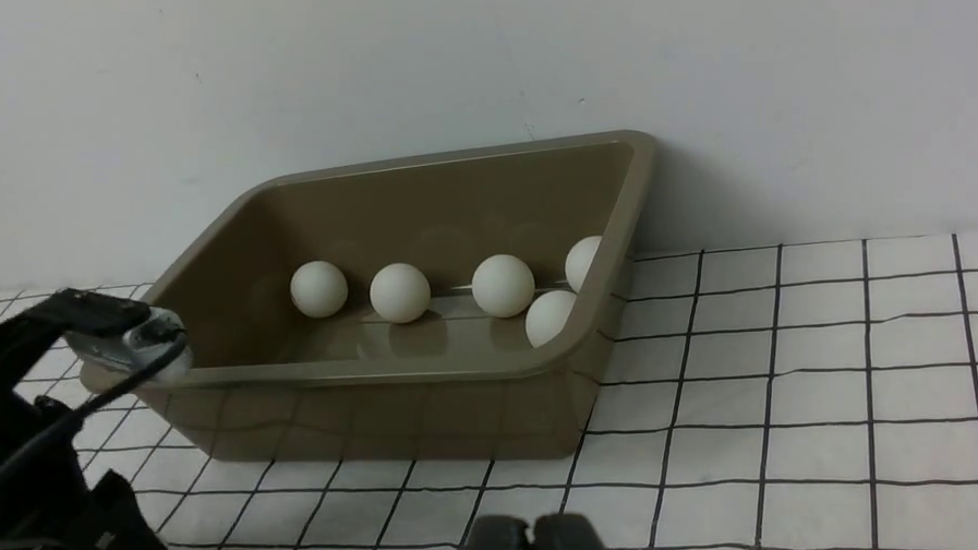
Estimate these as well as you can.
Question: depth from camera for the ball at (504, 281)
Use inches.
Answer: Close to 24.1 in.

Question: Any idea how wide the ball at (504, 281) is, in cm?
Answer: I'd put it at 3.8 cm.

